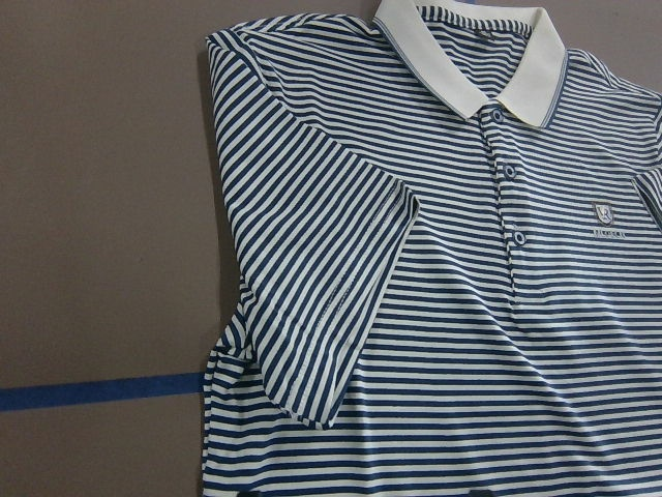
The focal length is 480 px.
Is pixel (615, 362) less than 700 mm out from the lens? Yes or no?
yes
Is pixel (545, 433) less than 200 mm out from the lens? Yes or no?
no
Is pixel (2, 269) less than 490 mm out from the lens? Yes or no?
yes
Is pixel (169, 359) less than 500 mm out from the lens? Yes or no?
yes
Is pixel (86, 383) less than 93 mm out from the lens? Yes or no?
no
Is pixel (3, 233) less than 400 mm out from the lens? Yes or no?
yes
